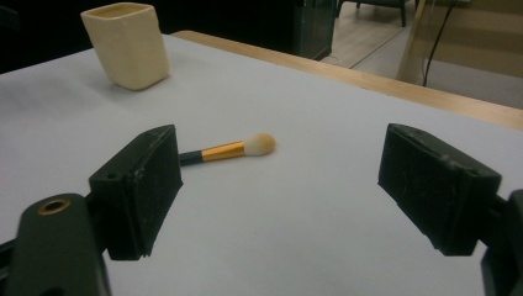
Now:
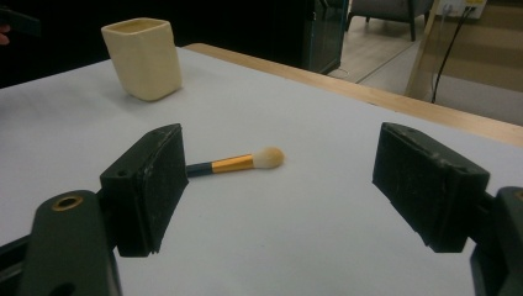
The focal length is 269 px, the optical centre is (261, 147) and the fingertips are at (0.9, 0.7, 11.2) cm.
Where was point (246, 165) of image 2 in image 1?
[237, 152]
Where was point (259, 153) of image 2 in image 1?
[250, 140]
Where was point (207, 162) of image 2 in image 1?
[196, 150]
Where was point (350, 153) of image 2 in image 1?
[344, 139]
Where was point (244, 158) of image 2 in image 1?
[235, 145]
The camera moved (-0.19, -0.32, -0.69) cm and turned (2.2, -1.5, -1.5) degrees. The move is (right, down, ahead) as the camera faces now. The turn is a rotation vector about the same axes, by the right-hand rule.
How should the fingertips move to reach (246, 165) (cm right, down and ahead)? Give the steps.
In image 1: (237, 152)
Lens distortion: small
Corrected for the turn = (237, 152) rotated by (-2.2, 1.5, 1.5) degrees = (244, 162)
Parallax in y = 162 - 165 = -3 px, too small to triangulate
Depth by eye ≈ 29.9 cm
Right of the camera = (x - centre x) · depth / focal length = (246 - 261) · 29.9 / 269 = -1.7 cm
Down from the camera = (y - centre y) · depth / focal length = (165 - 147) · 29.9 / 269 = 2.0 cm
From the fingertips = (right, down, depth) - fingertips = (-1.7, 2.0, 29.9) - (0.9, 0.7, 11.2) = (-2.6, 1.3, 18.7) cm
Is that point where the fingertips would close? no
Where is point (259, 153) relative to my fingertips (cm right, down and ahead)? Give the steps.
In image 1: (250, 140)
Lens distortion: small
Corrected for the turn = (250, 140) rotated by (-2.2, 1.5, 1.5) degrees = (257, 150)
Parallax in y = 150 - 153 = -3 px, too small to triangulate
Depth by eye ≈ 30.0 cm
Right of the camera = (x - centre x) · depth / focal length = (259 - 261) · 30.0 / 269 = -0.2 cm
Down from the camera = (y - centre y) · depth / focal length = (153 - 147) · 30.0 / 269 = 0.7 cm
From the fingertips = (right, down, depth) - fingertips = (-0.2, 0.7, 30.0) - (0.9, 0.7, 11.2) = (-1.1, 0.0, 18.8) cm
Is that point where the fingertips would close? no
